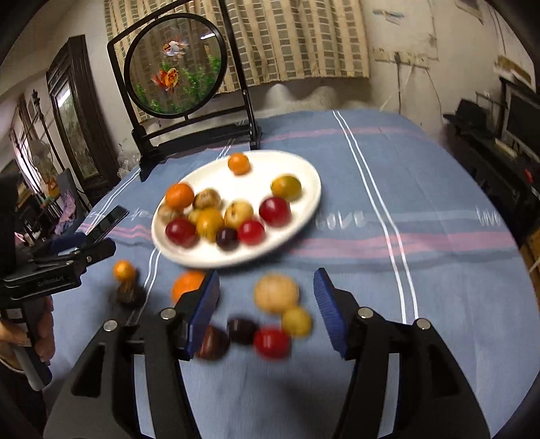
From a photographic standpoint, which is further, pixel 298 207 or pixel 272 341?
pixel 298 207

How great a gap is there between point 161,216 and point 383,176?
0.342 meters

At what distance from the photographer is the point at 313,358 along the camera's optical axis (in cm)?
14.2

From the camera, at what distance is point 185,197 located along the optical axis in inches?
10.72

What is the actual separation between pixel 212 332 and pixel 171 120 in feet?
4.396

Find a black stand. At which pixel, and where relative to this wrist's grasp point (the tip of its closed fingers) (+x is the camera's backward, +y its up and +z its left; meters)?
(176, 68), offset (-0.244, 0.412, 0.226)

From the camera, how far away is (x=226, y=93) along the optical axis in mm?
917

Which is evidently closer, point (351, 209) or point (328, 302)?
point (328, 302)

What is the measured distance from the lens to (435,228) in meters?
0.190

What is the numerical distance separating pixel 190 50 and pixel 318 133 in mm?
375

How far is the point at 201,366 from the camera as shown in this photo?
15.2 cm

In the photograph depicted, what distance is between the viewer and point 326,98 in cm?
92.2

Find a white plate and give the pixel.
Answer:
(304, 209)

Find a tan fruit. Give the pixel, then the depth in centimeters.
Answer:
[276,292], 16.8 centimeters

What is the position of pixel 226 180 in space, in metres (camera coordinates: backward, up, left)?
(-0.371, 0.073, 0.075)

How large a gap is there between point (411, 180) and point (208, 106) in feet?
3.626

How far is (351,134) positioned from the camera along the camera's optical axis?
0.403 metres

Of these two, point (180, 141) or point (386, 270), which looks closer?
point (386, 270)

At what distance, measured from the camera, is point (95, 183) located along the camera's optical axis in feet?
4.225

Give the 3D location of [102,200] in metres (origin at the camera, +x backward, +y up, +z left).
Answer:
(-0.454, 0.057, 0.469)
